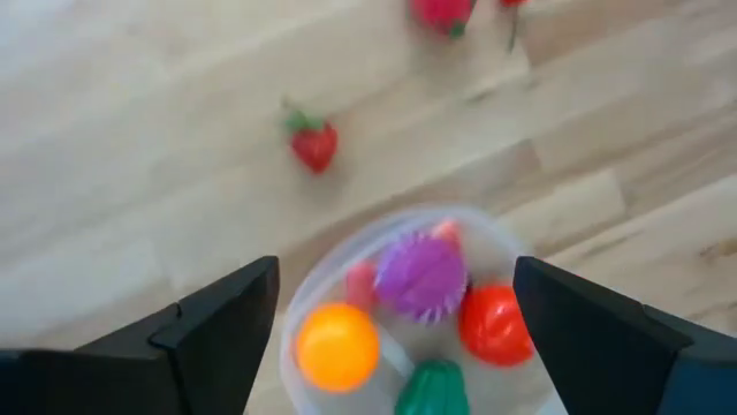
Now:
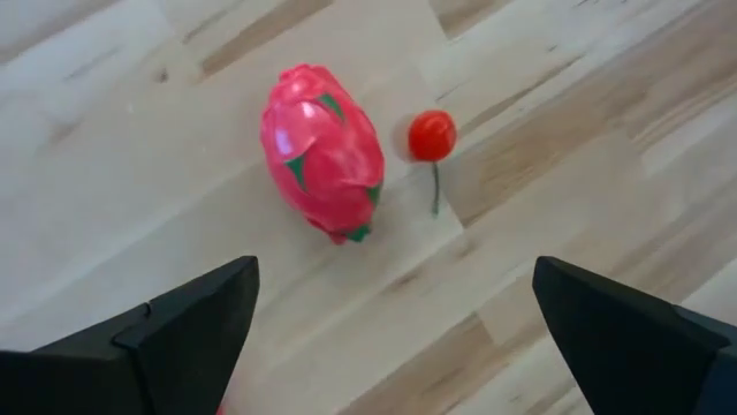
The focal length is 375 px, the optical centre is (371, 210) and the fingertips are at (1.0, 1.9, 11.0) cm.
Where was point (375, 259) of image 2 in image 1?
[459, 74]
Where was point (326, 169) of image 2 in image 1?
out of view
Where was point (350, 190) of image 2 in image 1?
out of view
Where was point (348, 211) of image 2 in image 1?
[447, 6]
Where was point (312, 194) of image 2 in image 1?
out of view
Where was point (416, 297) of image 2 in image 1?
[486, 112]
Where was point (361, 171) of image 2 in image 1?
out of view
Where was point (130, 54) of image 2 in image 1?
out of view
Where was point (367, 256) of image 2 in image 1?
[453, 70]
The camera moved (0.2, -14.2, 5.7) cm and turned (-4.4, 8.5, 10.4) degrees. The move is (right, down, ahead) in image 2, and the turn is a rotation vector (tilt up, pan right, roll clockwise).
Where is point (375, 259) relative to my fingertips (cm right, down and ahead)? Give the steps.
Match in image 1: (459, 74)
Lens distortion: small
Corrected for the turn = (459, 74) rotated by (4.4, -8.5, -10.4) degrees = (375, 34)
Shift in y = 34 - 259 = -225 px
Pixels from centre = 34 - 210 = -176 px
Depth = (focal length * move down - pixels from centre * move ahead) / shift = (375 * (-14.2) - (-176) * 5.7) / (-225) = (-5325 - (-1003.2)) / (-225) = -4321.8 / (-225) = 19.2 cm
Right of the camera = (x - centre x) * depth / focal length = (375 - 371) * 19.2 / 375 = 0.2 cm
Down from the camera = (y - centre y) * depth / focal length = (259 - 210) * 19.2 / 375 = 2.5 cm
Offset = (right, down, depth) - fingertips = (0.2, 2.5, 19.2) - (1.0, 1.9, 11.0) = (-0.8, 0.6, 8.2) cm
Between the fingers? no
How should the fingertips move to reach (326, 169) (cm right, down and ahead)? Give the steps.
Match in image 1: out of view, so can't triangulate
Depth: about 14.2 cm
Right of the camera = (x - centre x) * depth / focal length = (326 - 371) * 14.2 / 375 = -1.7 cm
Down from the camera = (y - centre y) * depth / focal length = (169 - 210) * 14.2 / 375 = -1.6 cm
Offset = (right, down, depth) - fingertips = (-1.7, -1.6, 14.2) - (1.0, 1.9, 11.0) = (-2.7, -3.5, 3.2) cm
Between the fingers? no
